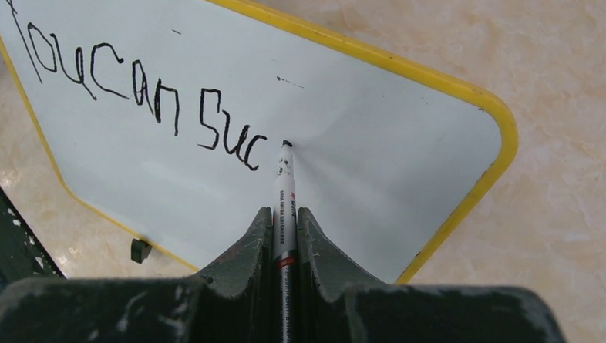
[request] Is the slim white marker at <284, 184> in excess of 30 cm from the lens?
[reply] nope
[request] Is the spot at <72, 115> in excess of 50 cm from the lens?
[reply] nope
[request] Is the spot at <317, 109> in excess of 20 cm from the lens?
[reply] nope
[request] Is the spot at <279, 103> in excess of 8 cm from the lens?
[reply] yep
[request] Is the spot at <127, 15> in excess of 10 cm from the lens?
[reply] yep
